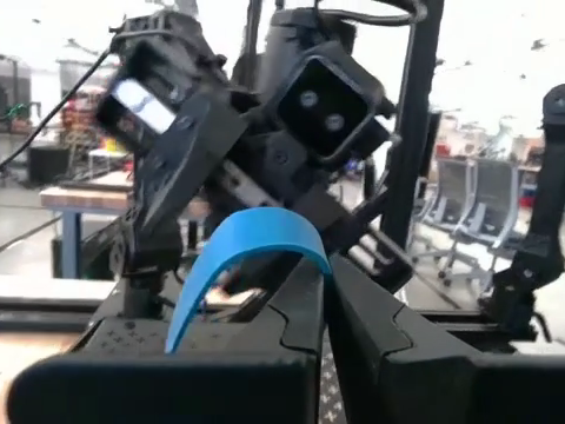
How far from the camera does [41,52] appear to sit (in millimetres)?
3867

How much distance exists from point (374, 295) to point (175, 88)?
0.592 feet

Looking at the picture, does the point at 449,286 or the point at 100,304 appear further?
the point at 449,286

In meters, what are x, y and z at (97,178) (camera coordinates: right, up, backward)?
(-0.827, 0.150, -1.710)

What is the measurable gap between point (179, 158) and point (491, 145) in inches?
163.27

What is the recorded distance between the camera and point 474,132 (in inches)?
148.17

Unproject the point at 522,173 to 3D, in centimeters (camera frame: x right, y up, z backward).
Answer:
(177.7, 28.4, -278.2)

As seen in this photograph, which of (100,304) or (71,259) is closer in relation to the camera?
(100,304)

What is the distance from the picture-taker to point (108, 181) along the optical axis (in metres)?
1.673

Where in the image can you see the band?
[251,236]

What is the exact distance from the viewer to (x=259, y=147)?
0.219 m

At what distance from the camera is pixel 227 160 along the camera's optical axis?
0.215 m

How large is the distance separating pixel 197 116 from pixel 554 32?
14.214ft

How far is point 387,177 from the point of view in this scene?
53.9 cm

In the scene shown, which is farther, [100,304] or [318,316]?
[100,304]

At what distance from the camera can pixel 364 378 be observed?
6.9 cm

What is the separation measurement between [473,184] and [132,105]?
3.286 m

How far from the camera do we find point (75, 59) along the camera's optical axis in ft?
12.613
